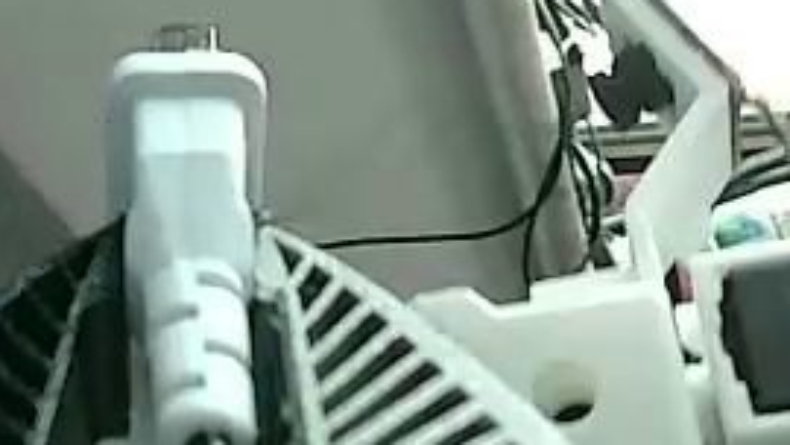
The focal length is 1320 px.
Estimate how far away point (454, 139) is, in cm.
73.6
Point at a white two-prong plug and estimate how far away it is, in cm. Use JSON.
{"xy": [179, 223], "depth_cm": 12.4}
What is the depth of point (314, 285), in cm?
12.3
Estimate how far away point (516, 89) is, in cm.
68.5
